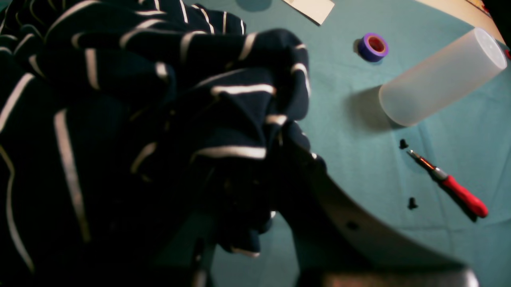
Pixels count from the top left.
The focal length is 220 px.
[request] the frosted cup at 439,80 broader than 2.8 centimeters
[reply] Yes
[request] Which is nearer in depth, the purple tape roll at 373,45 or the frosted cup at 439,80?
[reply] frosted cup
